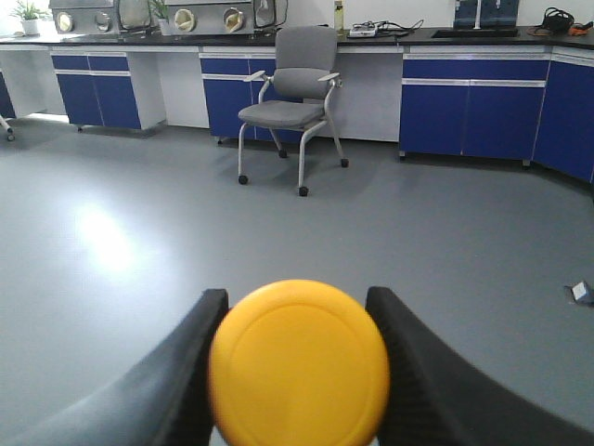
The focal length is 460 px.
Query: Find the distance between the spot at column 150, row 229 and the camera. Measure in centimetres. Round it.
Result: I'd say 238 cm.
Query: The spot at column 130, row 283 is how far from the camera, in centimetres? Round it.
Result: It's about 195 cm away.
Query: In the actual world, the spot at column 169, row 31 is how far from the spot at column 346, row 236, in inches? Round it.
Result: Roughly 94 in in a straight line.
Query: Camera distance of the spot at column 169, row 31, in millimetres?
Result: The camera is 3602 mm from the spot at column 169, row 31.
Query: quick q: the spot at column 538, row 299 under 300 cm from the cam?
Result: Yes
